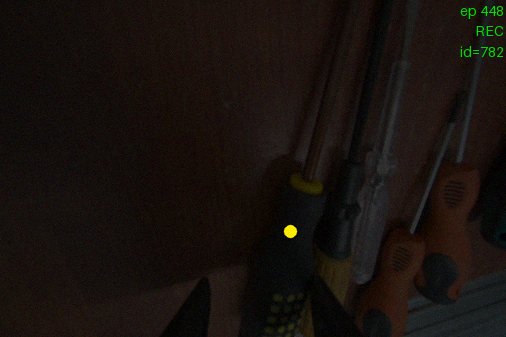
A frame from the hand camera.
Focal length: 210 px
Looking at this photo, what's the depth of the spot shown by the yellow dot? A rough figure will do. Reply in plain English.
The camera is 9 cm from the spot shown by the yellow dot.
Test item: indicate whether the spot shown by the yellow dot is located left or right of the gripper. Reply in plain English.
Easy: right.
